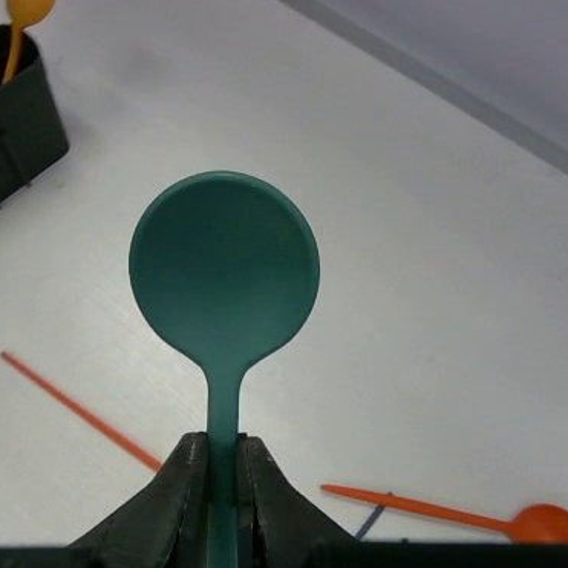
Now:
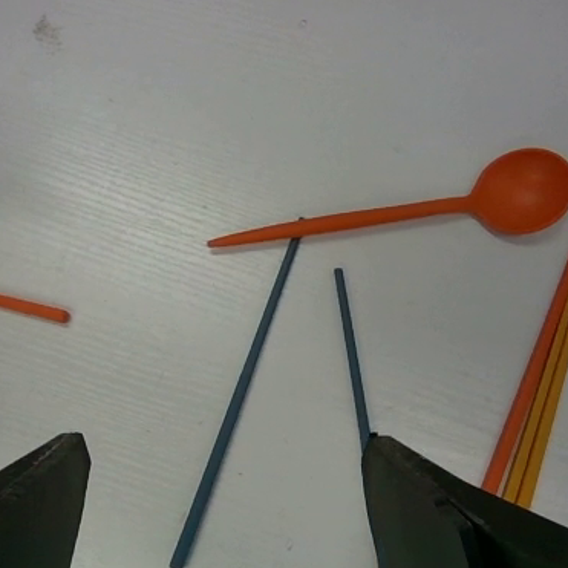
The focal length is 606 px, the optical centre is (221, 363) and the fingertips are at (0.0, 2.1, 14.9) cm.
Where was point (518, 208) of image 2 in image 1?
[541, 542]
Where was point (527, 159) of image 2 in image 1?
[554, 514]
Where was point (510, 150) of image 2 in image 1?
[543, 502]
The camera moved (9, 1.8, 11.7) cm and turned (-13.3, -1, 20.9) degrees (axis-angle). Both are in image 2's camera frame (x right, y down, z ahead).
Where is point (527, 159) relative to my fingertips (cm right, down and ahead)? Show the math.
In image 1: (554, 514)
Lens distortion: small
With the camera's turn undone = (554, 514) rotated by (13.3, 1, -20.9) degrees = (572, 244)
Parallax in y = 244 − 159 = 85 px
Pixels from centre = 244 − 363 = -119 px
Depth = (focal length × move down − pixels from centre × move ahead) / parallax = (606 × 1.8 − (-119) × 11.7) / 85 = (1090.8 − (-1392.3)) / 85 = 2483.1 / 85 = 29.2 cm
Right of the camera ≈ 15.0 cm
Down from the camera ≈ -9.9 cm
Offset = (right, down, depth) − fingertips = (15.0, -9.9, 29.2) − (0.0, 2.1, 14.9) = (15.0, -12.0, 14.3) cm
Between the fingers? no
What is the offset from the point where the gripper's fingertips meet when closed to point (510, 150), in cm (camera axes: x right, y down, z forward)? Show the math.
In image 1: (543, 502)
Lens distortion: small
With the camera's turn undone = (543, 502) rotated by (13.3, 1, -20.9) degrees = (559, 237)
Parallax in y = 237 − 150 = 87 px
Pixels from centre = 237 − 363 = -126 px
Depth = (focal length × move down − pixels from centre × move ahead) / parallax = (606 × 1.8 − (-126) × 11.7) / 87 = (1090.8 − (-1474.2)) / 87 = 2565 / 87 = 29.5 cm
Right of the camera ≈ 14.2 cm
Down from the camera ≈ -10.5 cm
Offset = (right, down, depth) − fingertips = (14.2, -10.5, 29.5) − (0.0, 2.1, 14.9) = (14.2, -12.6, 14.6) cm
Between the fingers? no
